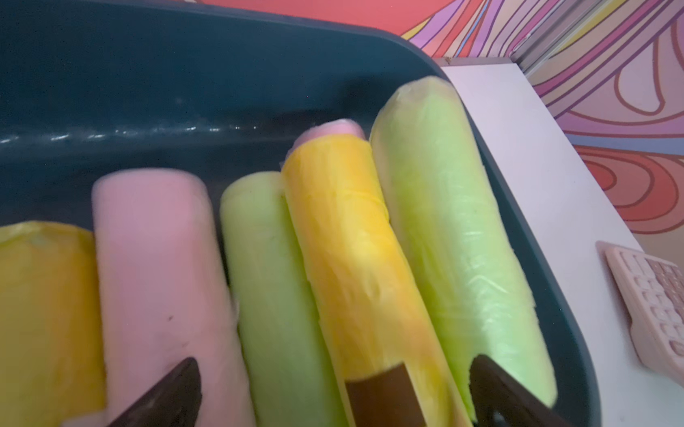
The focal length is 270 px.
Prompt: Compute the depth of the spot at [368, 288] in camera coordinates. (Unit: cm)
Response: 10.0

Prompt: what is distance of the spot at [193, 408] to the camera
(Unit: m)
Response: 0.089

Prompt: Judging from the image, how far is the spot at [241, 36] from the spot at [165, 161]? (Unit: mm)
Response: 83

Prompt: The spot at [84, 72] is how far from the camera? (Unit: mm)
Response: 132

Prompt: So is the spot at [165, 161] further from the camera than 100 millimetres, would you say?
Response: yes

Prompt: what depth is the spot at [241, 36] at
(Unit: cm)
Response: 14.9

